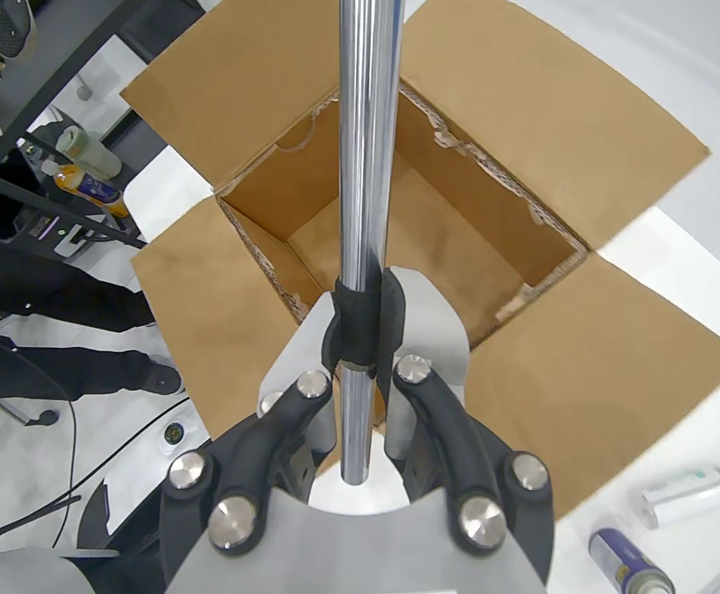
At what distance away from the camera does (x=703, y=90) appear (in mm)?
939

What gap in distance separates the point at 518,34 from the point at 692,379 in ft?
1.10

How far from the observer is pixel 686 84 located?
3.139 feet

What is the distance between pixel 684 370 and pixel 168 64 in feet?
1.66

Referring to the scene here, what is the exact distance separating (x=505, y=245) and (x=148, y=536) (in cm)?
93.9

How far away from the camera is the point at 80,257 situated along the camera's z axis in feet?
4.62

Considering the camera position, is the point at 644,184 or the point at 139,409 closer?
the point at 644,184

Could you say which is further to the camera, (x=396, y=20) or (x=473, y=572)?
(x=396, y=20)

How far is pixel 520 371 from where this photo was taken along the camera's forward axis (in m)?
0.26

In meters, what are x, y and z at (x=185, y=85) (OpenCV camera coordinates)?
(-0.173, -0.204, 0.314)

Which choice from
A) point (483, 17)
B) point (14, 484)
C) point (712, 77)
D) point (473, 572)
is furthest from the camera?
point (14, 484)

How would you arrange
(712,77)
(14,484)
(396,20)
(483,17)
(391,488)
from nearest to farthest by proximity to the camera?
1. (396,20)
2. (483,17)
3. (391,488)
4. (712,77)
5. (14,484)

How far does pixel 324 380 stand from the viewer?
8.8 cm

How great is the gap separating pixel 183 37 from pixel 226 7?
0.163ft

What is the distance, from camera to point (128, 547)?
2.466 ft

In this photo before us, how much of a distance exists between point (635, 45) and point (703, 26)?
27.8 centimetres

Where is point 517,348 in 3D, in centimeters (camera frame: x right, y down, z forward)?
(12.5, 4.6, 26.5)

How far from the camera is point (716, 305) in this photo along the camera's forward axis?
357 millimetres

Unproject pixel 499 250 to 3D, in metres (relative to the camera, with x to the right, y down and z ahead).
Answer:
(0.179, -0.054, 0.423)

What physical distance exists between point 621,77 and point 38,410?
77.81 inches

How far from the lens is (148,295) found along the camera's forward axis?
1.170ft

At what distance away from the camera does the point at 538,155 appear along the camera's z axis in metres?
0.28

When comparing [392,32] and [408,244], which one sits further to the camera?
[408,244]
